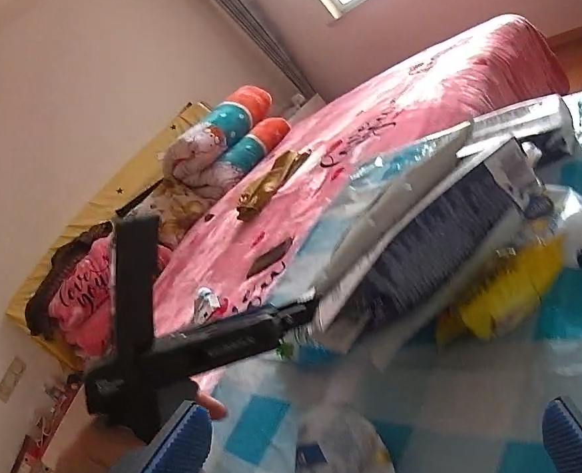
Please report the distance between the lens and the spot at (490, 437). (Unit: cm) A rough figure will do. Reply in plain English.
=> From the viewpoint of this photo, the spot at (490, 437) is 16 centimetres away.
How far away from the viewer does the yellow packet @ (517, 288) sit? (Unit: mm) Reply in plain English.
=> Relative to the camera, the yellow packet @ (517, 288) sits at a depth of 161 millimetres.
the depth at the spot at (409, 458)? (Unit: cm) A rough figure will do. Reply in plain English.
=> The camera is separated from the spot at (409, 458) by 18 centimetres.
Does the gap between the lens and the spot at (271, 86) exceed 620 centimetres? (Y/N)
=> N.
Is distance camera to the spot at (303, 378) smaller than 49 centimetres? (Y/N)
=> Y.
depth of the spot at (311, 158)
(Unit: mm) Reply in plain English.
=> The distance between the lens and the spot at (311, 158) is 1332 millimetres.
